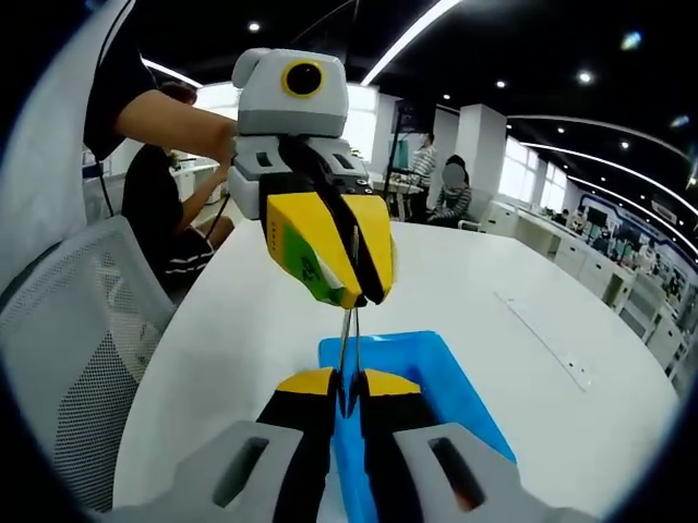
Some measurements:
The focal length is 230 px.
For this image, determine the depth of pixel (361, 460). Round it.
Around 0.14 m
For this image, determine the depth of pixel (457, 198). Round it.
Around 2.01 m
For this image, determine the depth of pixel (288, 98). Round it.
Around 0.12 m
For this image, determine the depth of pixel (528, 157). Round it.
Around 3.88 m
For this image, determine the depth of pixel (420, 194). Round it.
Around 2.33 m
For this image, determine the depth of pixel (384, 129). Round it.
Around 3.85 m
